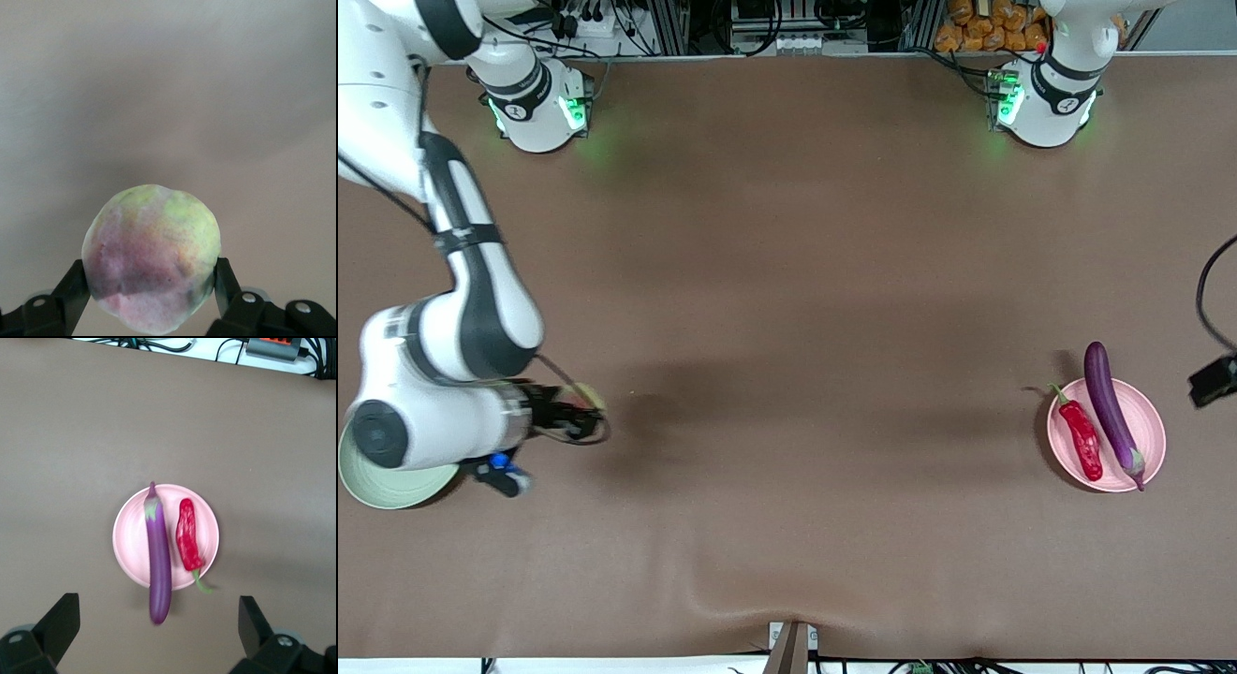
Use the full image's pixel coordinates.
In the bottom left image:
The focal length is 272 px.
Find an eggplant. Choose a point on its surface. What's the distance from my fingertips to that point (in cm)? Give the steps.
Where the fingertips would meet: at (159, 611), depth ≈ 16.4 cm
Eggplant: at (158, 556), depth ≈ 48.0 cm
Ahead = object depth - fingertip depth = 48.0 - 16.4 = 31.6 cm
Right of the fingertips ≈ -2.1 cm
Down from the fingertips ≈ 2.1 cm
Total distance = √(ahead² + right² + down²) = √(31.6² + (-2.1)² + 2.1²) = 31.7 cm
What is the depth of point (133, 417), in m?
0.532
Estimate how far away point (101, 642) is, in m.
0.547
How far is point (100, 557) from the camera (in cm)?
54.2
